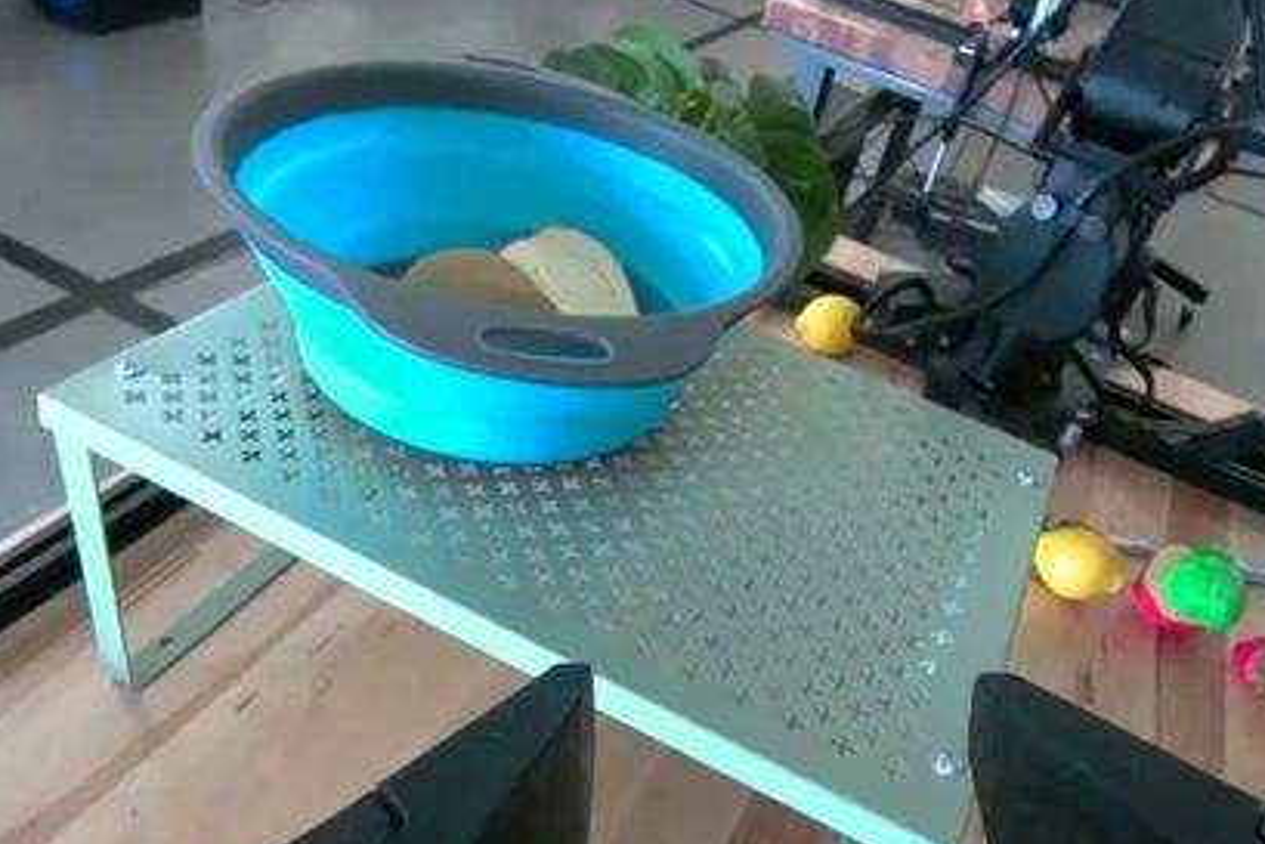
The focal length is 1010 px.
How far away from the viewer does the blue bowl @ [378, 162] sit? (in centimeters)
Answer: Around 39.0 cm
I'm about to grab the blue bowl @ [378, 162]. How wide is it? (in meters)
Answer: Around 0.164 m
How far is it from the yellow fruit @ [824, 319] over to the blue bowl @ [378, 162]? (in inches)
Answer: Around 16.6 in
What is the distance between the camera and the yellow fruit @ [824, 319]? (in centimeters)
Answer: Around 74.7 cm
